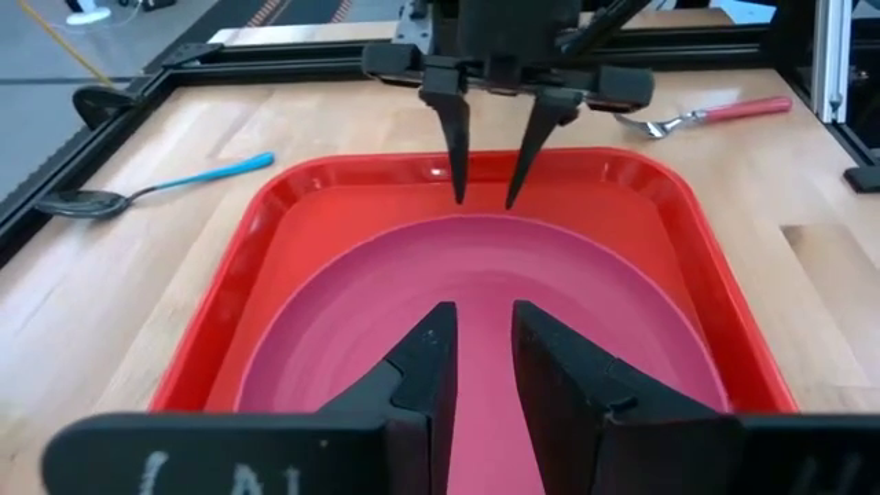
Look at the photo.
[request] By how much, and which way, is the red tray at (600, 191) off to the side of the gripper? Don't use digits.
[reply] twelve centimetres to the right
[request] how much further forward from the fingertips to the red tray at (600, 191)
Don't use digits.
[reply] twenty-seven centimetres
